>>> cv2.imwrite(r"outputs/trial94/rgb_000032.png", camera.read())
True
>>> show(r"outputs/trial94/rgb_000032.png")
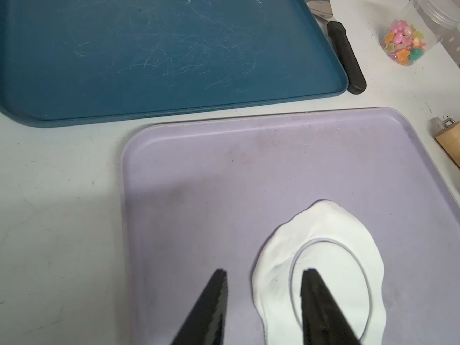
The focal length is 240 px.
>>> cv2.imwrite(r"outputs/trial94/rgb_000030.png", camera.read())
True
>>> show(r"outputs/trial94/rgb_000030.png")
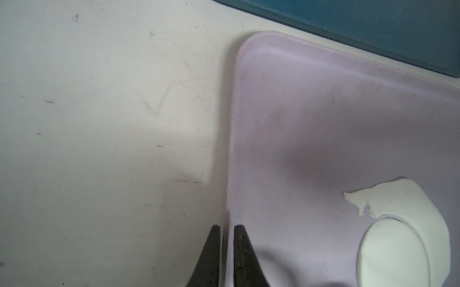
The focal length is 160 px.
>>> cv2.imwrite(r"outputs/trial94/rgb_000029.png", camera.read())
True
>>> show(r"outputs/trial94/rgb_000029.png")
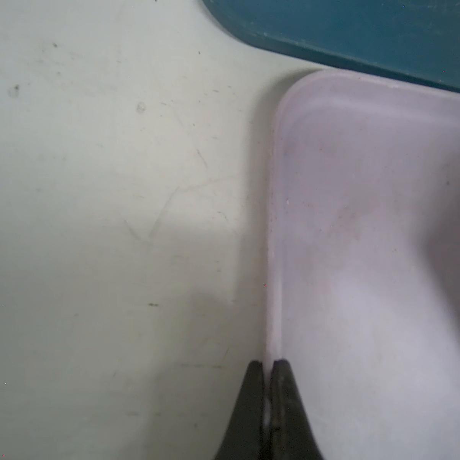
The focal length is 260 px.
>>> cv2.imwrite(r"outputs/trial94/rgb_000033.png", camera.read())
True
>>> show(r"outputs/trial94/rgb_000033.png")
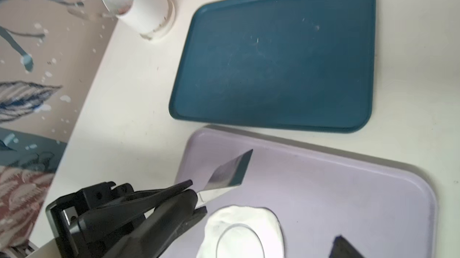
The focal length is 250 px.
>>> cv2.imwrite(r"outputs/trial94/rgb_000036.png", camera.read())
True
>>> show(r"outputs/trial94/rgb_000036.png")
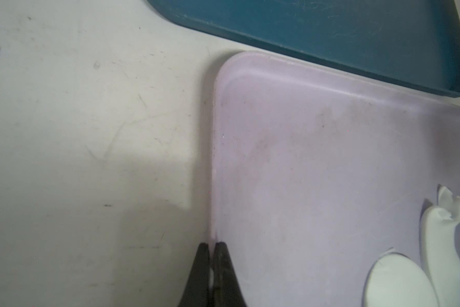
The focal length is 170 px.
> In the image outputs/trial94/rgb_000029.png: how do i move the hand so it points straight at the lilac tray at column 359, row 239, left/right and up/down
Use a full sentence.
To line the gripper up with the lilac tray at column 359, row 239, it should move 4.0 cm to the right and 3.4 cm up.
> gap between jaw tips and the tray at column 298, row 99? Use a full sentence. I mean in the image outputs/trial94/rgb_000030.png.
Measured from the fingertips, the tray at column 298, row 99 is 10.4 cm away.
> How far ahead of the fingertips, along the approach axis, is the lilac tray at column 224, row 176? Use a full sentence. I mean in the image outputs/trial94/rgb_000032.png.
In the gripper's forward direction, the gap from the tips to the lilac tray at column 224, row 176 measures 12.3 cm.
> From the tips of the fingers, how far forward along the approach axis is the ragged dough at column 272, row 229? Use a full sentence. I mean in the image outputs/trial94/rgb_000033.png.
In the gripper's forward direction, the gap from the tips to the ragged dough at column 272, row 229 measures 18.7 cm.
